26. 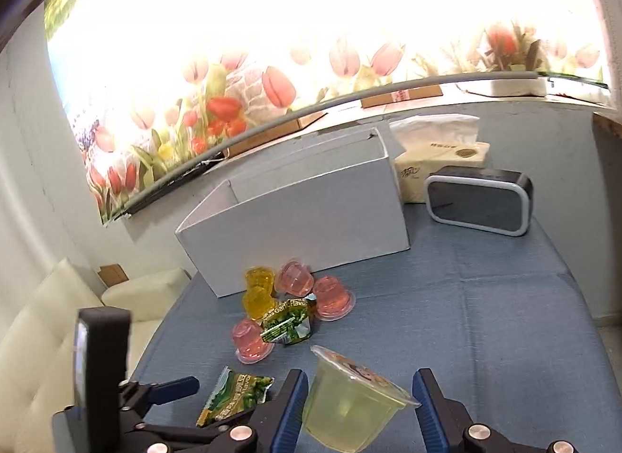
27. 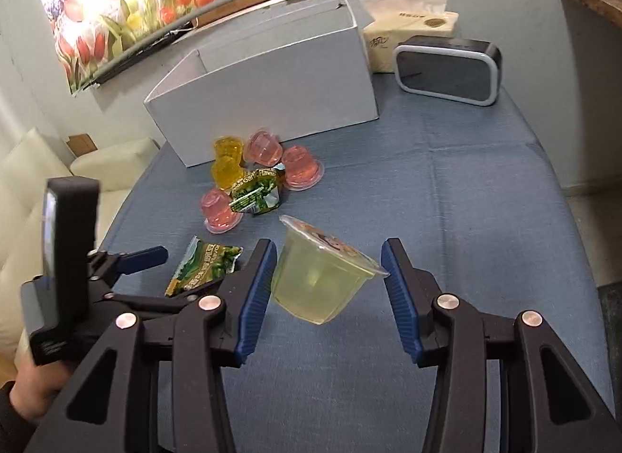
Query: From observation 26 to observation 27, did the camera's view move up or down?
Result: Down
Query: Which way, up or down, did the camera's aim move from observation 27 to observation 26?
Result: Up
